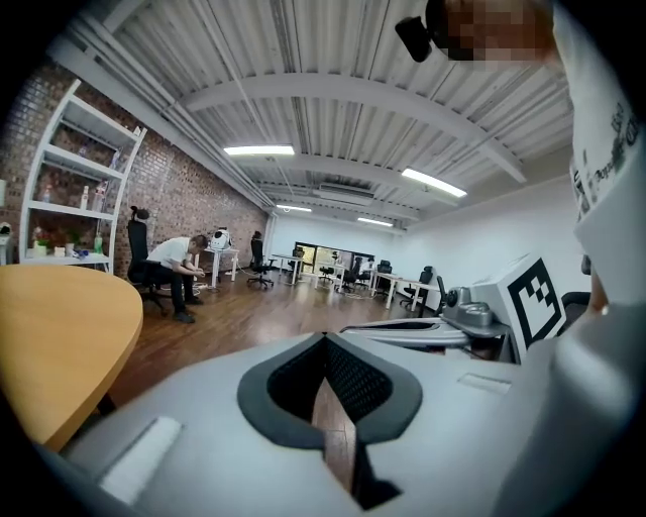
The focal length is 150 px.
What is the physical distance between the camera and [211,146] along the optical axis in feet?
6.875

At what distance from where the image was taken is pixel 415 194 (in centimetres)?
347.6

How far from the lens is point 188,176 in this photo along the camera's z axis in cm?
211.3

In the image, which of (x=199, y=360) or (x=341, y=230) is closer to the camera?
(x=199, y=360)

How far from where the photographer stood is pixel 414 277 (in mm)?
4355

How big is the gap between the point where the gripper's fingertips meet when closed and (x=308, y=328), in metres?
1.968

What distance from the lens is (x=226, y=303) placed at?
2078mm

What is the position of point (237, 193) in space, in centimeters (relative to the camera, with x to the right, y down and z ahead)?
(-241.1, -182.7, 393.5)

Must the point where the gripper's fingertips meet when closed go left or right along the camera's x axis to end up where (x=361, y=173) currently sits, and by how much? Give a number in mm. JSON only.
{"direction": "right", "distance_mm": 805}

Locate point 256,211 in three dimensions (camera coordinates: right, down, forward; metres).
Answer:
(-2.385, -1.669, 5.335)

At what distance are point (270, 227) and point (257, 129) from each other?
3442 mm

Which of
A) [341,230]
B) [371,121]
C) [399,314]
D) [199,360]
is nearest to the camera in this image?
[199,360]

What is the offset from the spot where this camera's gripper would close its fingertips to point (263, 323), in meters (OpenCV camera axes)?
(-0.723, 0.793, 1.655)

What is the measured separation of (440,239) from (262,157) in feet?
15.296

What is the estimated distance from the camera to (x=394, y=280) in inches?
124.25

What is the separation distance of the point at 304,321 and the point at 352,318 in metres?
0.860

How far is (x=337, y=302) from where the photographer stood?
324.6 cm

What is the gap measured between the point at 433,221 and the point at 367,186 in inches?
83.73

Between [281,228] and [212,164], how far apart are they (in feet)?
9.831

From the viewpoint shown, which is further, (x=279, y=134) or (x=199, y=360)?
(x=279, y=134)

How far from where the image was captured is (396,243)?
4949 millimetres

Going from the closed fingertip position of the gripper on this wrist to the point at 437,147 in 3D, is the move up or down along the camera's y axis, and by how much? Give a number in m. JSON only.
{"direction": "up", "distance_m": 1.732}

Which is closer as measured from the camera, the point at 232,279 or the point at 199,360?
the point at 199,360

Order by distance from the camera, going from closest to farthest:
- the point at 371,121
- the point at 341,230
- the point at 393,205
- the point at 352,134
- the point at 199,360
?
1. the point at 199,360
2. the point at 371,121
3. the point at 352,134
4. the point at 393,205
5. the point at 341,230

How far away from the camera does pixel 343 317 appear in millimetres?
2442

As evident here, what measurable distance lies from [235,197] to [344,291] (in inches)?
164.25

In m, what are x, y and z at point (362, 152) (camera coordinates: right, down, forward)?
(0.778, -1.923, 2.475)
